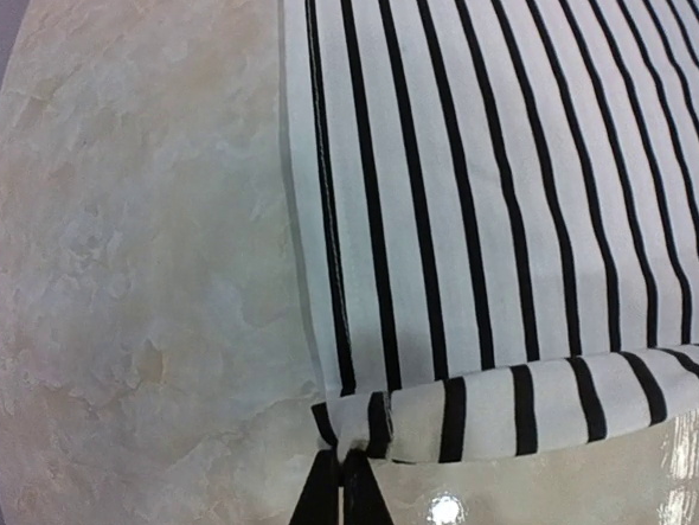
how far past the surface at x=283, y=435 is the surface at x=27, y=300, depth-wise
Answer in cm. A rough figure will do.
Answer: 3
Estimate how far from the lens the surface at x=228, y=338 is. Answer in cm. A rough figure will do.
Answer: 17
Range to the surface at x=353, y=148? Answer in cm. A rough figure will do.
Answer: 17
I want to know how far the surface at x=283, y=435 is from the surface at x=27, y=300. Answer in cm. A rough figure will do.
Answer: 18
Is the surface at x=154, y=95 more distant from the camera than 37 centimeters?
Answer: no
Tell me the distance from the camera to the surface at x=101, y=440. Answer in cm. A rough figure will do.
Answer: 17
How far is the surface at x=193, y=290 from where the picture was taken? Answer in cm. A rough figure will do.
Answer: 17
